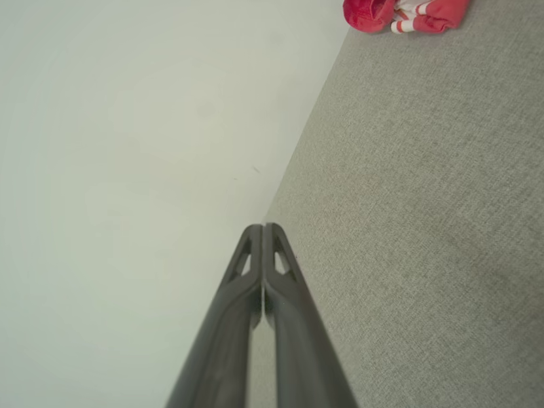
camera distance: the spot at pixel column 429, row 141 less than the spot at pixel column 323, row 186? Answer yes or no.

Yes.

camera distance: the spot at pixel column 406, row 366 less than the spot at pixel column 505, row 257? Answer yes or no.

No.

How far is the spot at pixel column 478, row 238 from where the picture was taken?

15.7 centimeters.

